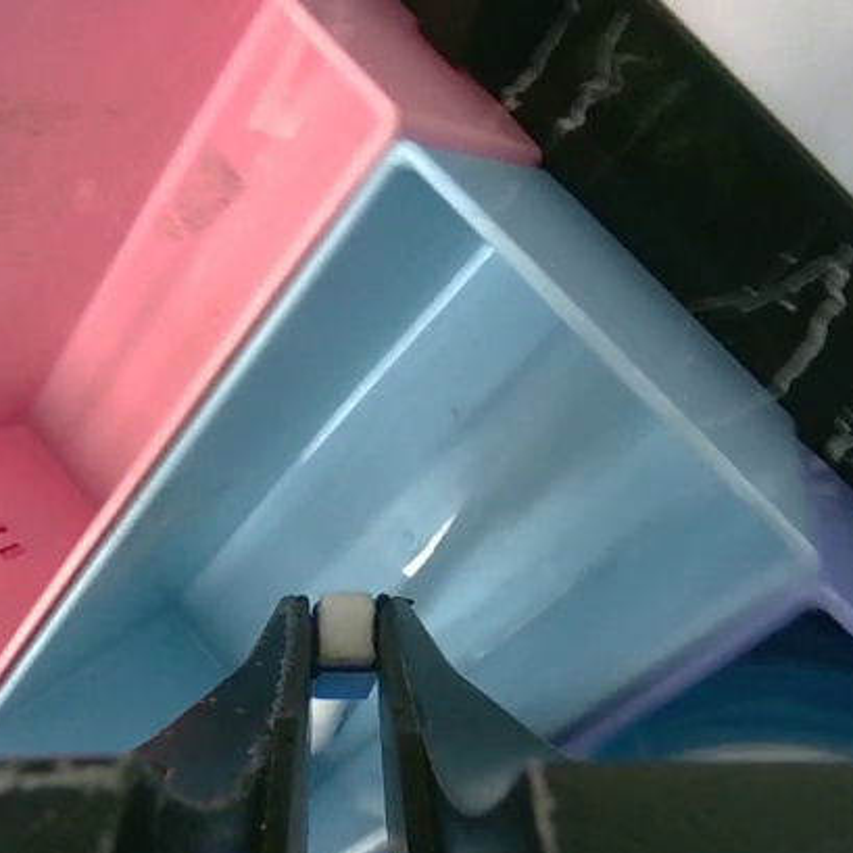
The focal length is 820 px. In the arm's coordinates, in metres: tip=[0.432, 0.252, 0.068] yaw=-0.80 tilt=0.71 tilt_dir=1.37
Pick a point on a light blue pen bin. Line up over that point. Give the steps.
Light blue pen bin: at (478, 422)
Going straight down, the gripper lands at: (448, 530)
Error right in the picture ≈ 0.007 m
Error up in the picture ≈ 0.027 m
Picture right, in the arm's axes = (cos(yaw), sin(yaw)) = (cos(-0.80), sin(-0.80)) = (0.697, -0.717)
Picture up, in the arm's axes = (-sin(yaw), cos(yaw)) = (0.717, 0.697)
Move = error right × picture right + error up × picture up = 0.007 × (0.697, -0.717) + 0.027 × (0.717, 0.697) = (0.024, 0.014) m
Target = tip + move = (0.432, 0.252) + (0.024, 0.014) = (0.456, 0.266) m
Distance to move = √(0.024² + 0.014²) = 0.028 m
Lined up already (within 0.02 m)? 0.028 ≥ 0.02, so no
